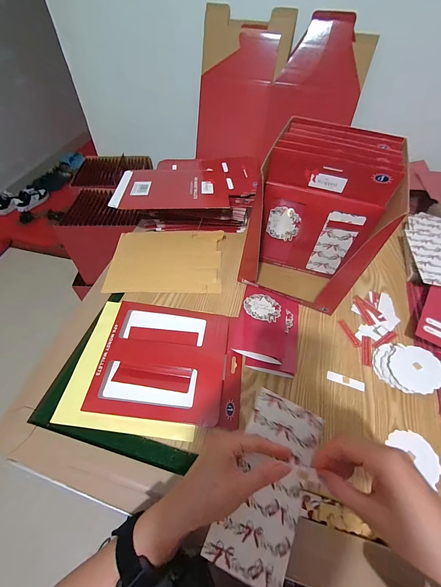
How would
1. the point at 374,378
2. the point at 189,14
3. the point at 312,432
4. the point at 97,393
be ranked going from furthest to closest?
1. the point at 189,14
2. the point at 374,378
3. the point at 97,393
4. the point at 312,432

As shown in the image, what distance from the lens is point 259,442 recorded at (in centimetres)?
29.3

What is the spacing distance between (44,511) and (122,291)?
887 millimetres

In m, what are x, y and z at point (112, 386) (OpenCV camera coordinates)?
(-0.167, 0.143, 0.396)

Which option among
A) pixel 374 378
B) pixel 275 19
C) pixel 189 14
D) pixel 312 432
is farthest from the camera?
pixel 189 14

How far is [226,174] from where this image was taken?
2.066 ft

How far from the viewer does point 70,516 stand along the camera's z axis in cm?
89.2

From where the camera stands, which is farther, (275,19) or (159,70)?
(159,70)

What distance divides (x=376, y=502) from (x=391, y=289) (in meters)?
0.432

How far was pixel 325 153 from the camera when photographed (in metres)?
0.421

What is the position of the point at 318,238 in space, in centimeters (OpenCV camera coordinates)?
(17.9, -10.1, 47.1)

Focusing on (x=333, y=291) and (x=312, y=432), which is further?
(x=333, y=291)

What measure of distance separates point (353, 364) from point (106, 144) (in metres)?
1.005

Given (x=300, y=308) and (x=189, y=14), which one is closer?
(x=300, y=308)

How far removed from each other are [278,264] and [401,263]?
281 mm

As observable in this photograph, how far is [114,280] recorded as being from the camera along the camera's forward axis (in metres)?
0.519

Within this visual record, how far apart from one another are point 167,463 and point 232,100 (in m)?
0.808

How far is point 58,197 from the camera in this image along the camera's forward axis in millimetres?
1411

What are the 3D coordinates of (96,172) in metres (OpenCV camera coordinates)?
(-0.385, -0.375, 0.800)

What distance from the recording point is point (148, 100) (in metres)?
0.992

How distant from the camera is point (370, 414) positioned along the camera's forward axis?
0.388 metres

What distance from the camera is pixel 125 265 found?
540mm

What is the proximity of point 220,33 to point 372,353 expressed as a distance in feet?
2.513
